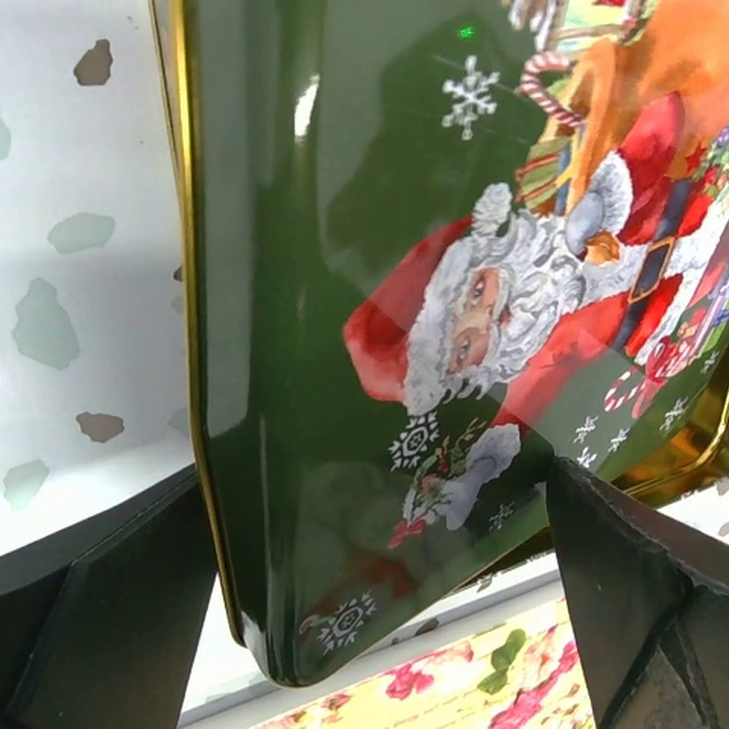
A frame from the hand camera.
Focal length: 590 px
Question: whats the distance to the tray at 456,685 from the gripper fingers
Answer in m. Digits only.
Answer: 0.165

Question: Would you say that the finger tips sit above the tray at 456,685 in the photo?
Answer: yes

